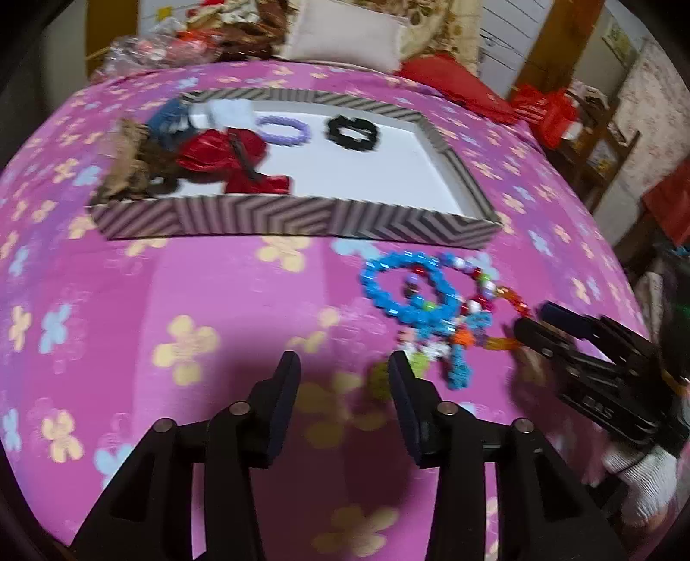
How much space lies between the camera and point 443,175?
0.271 m

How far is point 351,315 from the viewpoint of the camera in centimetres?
16.1

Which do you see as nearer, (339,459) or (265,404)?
(265,404)

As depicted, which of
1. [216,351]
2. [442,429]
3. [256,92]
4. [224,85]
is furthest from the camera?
[224,85]

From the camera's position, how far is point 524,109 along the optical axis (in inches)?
32.96

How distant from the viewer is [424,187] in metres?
0.253

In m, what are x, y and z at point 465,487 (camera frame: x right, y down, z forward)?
(0.027, 0.044, 0.043)

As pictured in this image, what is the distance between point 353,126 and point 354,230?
0.189m

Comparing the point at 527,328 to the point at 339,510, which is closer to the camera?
the point at 339,510

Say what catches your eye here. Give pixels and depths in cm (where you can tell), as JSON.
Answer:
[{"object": "brown bow", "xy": [129, 166]}, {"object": "blue clip", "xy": [172, 123], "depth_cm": 18.1}, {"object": "pink flowered bedspread", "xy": [129, 311], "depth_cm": 12.6}, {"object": "red bow", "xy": [233, 157], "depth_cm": 17.8}, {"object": "blue bead bracelet", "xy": [408, 291]}, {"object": "striped tray", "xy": [301, 222], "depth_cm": 16.9}]

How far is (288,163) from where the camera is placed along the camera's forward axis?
224mm

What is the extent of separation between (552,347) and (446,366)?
0.076 meters

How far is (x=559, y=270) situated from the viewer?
0.837 ft

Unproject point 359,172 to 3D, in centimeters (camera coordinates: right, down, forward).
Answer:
(1.4, -11.3, 24.0)

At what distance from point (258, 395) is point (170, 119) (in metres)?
0.265

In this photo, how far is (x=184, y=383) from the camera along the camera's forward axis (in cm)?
11.7

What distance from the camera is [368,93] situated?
1.314ft

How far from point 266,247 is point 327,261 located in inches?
1.68
